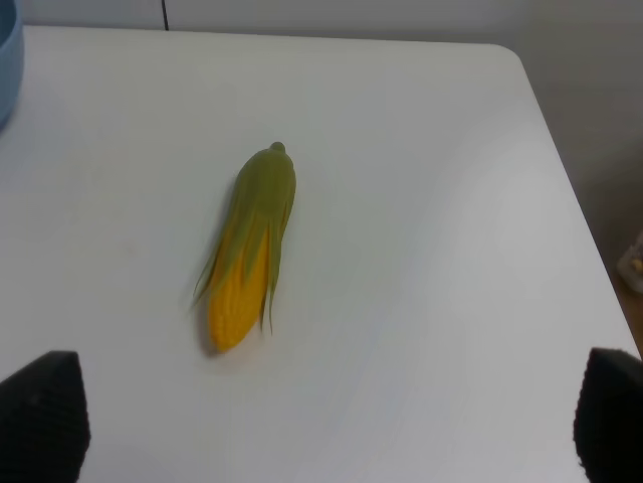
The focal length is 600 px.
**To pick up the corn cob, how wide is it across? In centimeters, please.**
4.9

